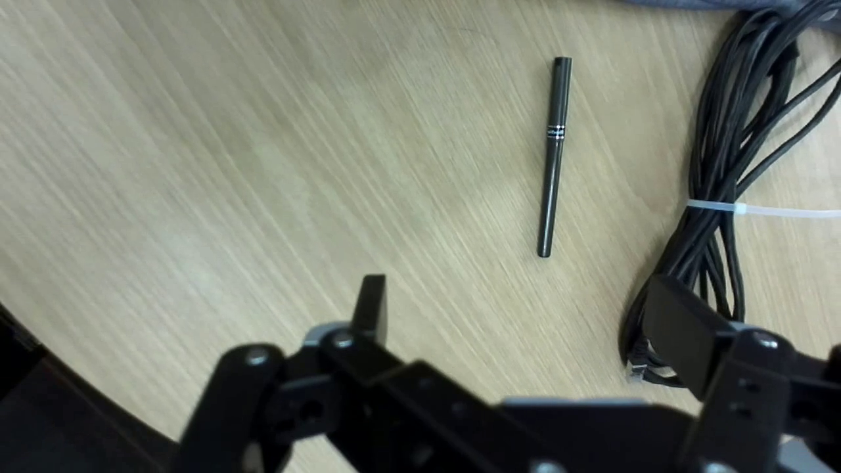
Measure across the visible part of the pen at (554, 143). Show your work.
Actual size: about 13.3 cm
Edge pixels: (544, 257), (563, 57)
Size in the image = sqrt((563 - 544)^2 + (257 - 57)^2) = 201 px
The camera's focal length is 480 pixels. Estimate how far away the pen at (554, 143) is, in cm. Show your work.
Distance from the camera = focal length * actual size / size in the image = 480 * 13.3 / 201 = 31.8 cm
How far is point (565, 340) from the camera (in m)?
0.373
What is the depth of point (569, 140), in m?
0.324
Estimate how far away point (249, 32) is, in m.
0.267
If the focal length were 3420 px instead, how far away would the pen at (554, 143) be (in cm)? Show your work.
Distance from the camera = focal length * actual size / size in the image = 3420 * 13.3 / 201 = 226.3 cm
